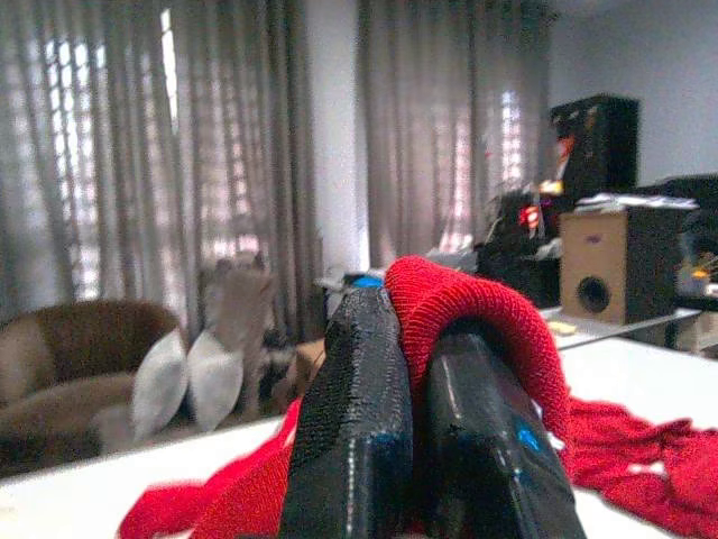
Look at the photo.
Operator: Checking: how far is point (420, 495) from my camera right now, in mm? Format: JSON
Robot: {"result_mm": 62}
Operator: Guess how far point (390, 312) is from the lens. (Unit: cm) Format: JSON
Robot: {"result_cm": 8}
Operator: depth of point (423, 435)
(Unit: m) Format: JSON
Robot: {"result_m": 0.06}
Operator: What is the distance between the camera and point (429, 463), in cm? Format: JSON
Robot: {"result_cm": 6}
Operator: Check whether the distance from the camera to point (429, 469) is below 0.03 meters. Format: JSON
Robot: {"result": false}
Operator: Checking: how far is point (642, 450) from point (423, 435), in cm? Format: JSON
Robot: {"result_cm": 69}
